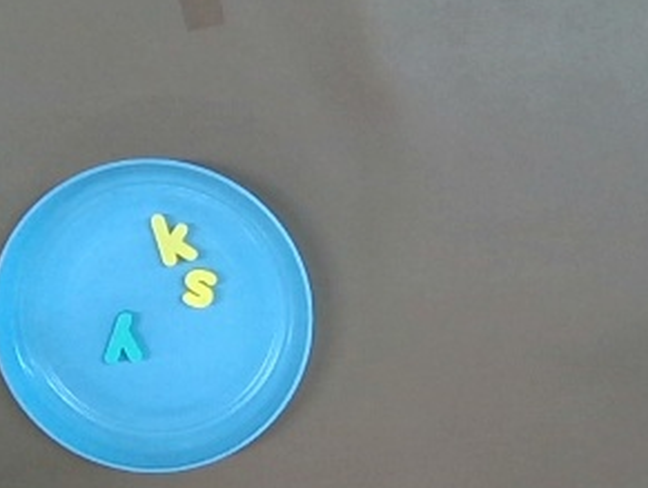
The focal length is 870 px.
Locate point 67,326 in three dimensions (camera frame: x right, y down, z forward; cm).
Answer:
(-16.2, 5.3, 54.4)

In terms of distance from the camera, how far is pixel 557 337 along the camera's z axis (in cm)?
58.4

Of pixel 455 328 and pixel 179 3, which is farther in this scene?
pixel 455 328

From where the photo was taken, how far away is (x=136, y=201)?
0.54 meters

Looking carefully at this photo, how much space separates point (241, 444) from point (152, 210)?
158mm

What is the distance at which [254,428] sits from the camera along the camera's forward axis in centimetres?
54.8

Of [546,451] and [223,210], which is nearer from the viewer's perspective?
[223,210]

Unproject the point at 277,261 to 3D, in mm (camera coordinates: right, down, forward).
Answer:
(-30, 12, 547)

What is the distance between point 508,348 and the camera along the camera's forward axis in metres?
0.58

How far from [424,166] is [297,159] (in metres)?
0.08

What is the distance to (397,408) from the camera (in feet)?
1.90

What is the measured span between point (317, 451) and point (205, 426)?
7.8cm

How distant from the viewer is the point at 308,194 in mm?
557

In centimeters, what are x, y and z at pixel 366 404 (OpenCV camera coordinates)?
(2.8, 10.8, 57.6)

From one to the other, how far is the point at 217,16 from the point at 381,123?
0.398 ft

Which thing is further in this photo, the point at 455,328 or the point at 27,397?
the point at 455,328

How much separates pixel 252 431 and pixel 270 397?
0.02 meters

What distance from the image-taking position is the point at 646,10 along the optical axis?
56.4 cm

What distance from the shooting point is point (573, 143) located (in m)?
0.57

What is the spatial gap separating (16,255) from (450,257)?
275 millimetres

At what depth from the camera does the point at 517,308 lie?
57.9 cm
